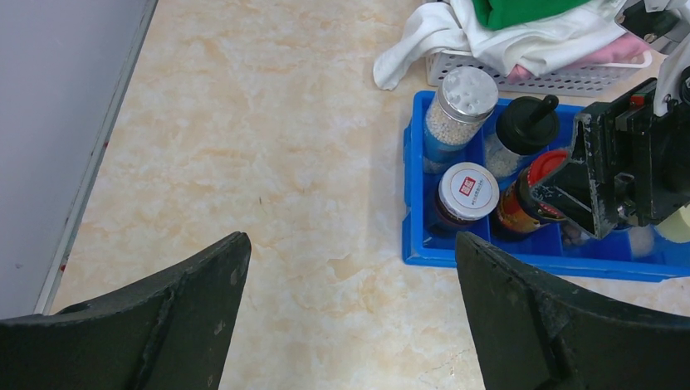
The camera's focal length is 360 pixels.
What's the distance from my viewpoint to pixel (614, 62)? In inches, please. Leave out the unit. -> 17.9
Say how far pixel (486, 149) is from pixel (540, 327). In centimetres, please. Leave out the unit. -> 37.9
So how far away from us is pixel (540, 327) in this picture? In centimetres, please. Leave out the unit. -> 8.2
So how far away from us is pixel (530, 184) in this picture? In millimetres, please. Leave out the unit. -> 334
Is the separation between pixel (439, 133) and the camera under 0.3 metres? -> No
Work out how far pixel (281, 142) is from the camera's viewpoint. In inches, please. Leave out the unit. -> 19.2
